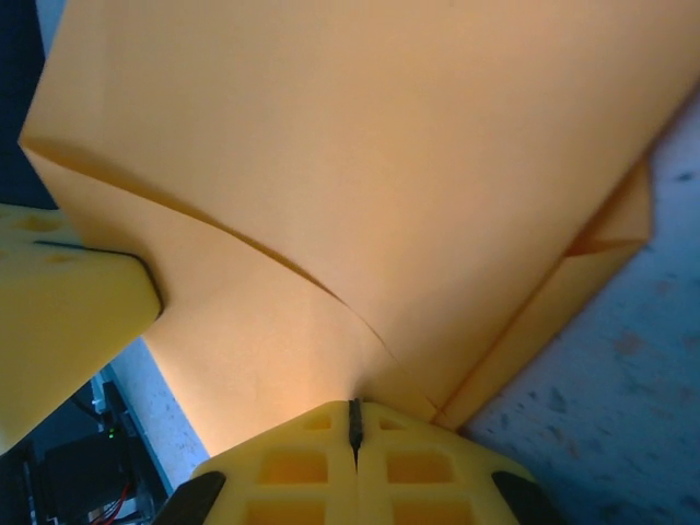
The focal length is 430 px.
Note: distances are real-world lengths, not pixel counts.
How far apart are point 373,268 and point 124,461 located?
0.395 meters

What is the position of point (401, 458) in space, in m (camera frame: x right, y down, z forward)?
(0.008, 0.032, 0.070)

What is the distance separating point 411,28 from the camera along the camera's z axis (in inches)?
2.38

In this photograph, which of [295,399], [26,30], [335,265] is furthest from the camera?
[26,30]

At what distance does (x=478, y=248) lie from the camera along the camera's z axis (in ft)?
0.212

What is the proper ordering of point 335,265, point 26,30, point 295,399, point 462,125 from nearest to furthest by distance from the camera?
point 462,125
point 335,265
point 295,399
point 26,30

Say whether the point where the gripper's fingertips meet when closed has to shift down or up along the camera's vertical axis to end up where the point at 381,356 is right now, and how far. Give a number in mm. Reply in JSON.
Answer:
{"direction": "up", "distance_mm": 17}

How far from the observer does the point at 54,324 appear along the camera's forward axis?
0.255ft

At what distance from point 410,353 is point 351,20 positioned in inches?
2.22

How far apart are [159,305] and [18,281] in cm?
2.7

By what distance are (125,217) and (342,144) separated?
0.049 meters

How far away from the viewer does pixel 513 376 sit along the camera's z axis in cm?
6.7

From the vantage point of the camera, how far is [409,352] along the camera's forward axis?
79mm

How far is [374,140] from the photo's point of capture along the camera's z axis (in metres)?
0.069

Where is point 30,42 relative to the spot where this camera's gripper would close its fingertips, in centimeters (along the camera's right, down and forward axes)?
(-37.5, -29.6, 40.0)

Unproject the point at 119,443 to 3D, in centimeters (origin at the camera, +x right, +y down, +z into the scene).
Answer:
(-20.7, 15.7, 37.8)

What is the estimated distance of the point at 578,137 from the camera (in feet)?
0.171

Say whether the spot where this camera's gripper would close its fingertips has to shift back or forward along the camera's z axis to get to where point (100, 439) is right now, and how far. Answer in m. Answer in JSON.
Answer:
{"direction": "forward", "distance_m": 0.283}

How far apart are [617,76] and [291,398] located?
0.289 feet

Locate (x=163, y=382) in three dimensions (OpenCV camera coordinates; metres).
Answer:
(-0.117, 0.072, 0.266)

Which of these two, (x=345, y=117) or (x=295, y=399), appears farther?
(x=295, y=399)

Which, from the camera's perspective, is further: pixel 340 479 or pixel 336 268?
pixel 336 268

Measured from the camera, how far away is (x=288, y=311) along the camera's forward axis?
3.62 inches

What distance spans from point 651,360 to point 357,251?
0.046m

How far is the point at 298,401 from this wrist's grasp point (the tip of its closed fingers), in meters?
0.017

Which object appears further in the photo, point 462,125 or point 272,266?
point 272,266

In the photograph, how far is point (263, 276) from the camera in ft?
0.295
